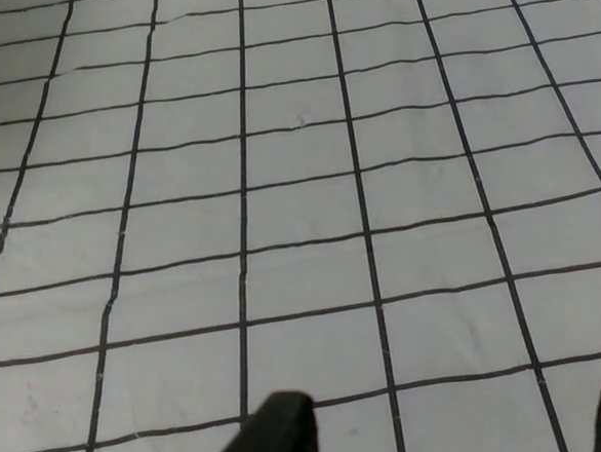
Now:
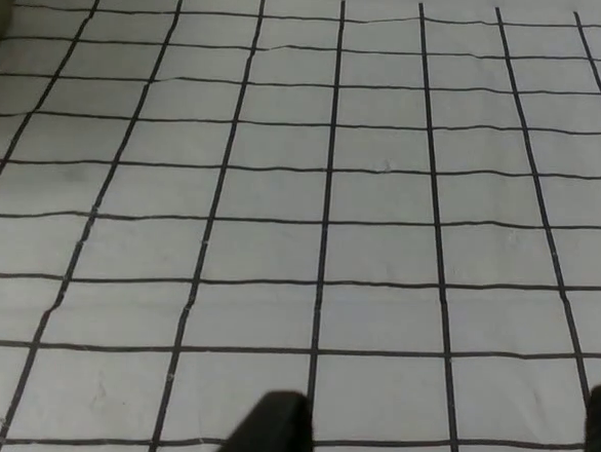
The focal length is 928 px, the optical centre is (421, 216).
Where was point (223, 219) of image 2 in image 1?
[138, 206]
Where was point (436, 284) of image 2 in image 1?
[361, 232]
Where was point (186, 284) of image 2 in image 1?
[106, 279]
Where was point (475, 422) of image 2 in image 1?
[411, 365]
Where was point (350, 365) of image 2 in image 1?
[280, 331]
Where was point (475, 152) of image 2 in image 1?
[390, 90]
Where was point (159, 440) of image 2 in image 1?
[95, 442]
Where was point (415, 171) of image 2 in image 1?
[331, 120]
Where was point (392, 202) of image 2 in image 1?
[309, 157]
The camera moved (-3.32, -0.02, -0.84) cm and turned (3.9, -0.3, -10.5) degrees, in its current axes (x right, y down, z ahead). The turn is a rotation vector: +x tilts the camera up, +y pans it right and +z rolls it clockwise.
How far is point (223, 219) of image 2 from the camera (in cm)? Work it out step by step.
In image 1: (138, 206)
Lens distortion: small
Without the rotation = (138, 206) rotated by (-3.9, 0.3, 10.5) degrees = (144, 218)
Shift in x = 144 - 223 = -79 px
Pixels from centre = 144 - 421 = -277 px
Depth = (focal length × move right - pixels from centre × move ahead) / shift = (928 × (-3.32) - (-277) × (-0.84)) / (-79) = (-3080.96 - 232.68) / (-79) = -3313.64 / (-79) = 41.9 cm
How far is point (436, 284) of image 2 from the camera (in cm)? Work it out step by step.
In image 1: (361, 232)
Lens distortion: small
Without the rotation = (361, 232) rotated by (-3.9, 0.3, 10.5) degrees = (358, 284)
Shift in x = 358 - 436 = -78 px
Pixels from centre = 358 - 421 = -63 px
Depth = (focal length × move right - pixels from centre × move ahead) / shift = (928 × (-3.32) - (-63) × (-0.84)) / (-78) = (-3080.96 - 52.92) / (-78) = -3133.88 / (-78) = 40.2 cm
